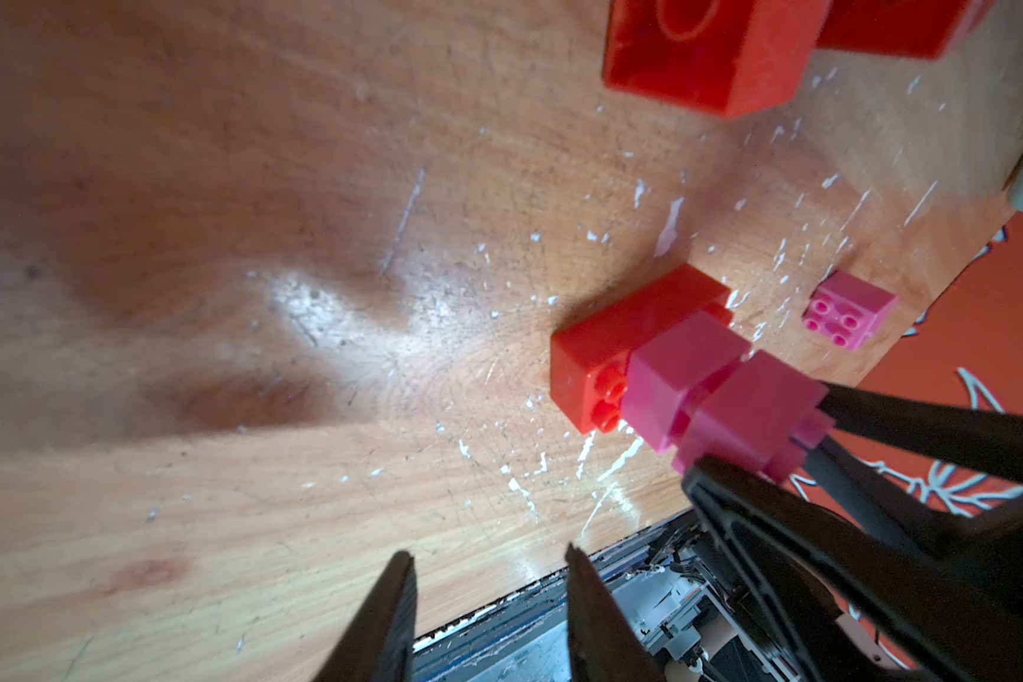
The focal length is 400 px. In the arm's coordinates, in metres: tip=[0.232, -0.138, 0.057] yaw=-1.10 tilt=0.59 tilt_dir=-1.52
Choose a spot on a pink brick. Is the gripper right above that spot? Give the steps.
Pink brick: at (851, 306)
Where the gripper would land: (413, 440)
Gap right in the image ~ 0.254 m
Gap up in the image ~ -0.030 m, ignoring height (the point only appears above the landing spot because of the viewpoint)
Image right, in the arm's axes = (cos(yaw), sin(yaw)) = (cos(-1.10), sin(-1.10)) = (0.454, -0.891)
Image up, in the arm's axes = (-sin(yaw), cos(yaw)) = (0.891, 0.454)
Move = gap right * image right + gap up * image up = 0.254 * (0.454, -0.891) + (-0.030) * (0.891, 0.454) = (0.089, -0.240) m
Target = tip + move = (0.232, -0.138) + (0.089, -0.240) = (0.321, -0.378) m
Length of the move = sqrt(0.089**2 + (-0.240)**2) = 0.256 m
Lined up (within 0.02 m)? 0.256 >= 0.02, so no
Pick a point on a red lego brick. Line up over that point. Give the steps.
Red lego brick: at (716, 57)
Where the gripper would land: (413, 440)
Gap right in the image ~ 0.053 m
Gap up in the image ~ 0.092 m
Image right, in the arm's axes = (cos(yaw), sin(yaw)) = (cos(-1.10), sin(-1.10)) = (0.454, -0.891)
Image up, in the arm's axes = (-sin(yaw), cos(yaw)) = (0.891, 0.454)
Move = gap right * image right + gap up * image up = 0.053 * (0.454, -0.891) + 0.092 * (0.891, 0.454) = (0.106, -0.005) m
Target = tip + move = (0.232, -0.138) + (0.106, -0.005) = (0.338, -0.143) m
Length of the move = sqrt(0.106**2 + (-0.005)**2) = 0.106 m
Already lined up (within 0.02 m)? 0.106 >= 0.02, so no
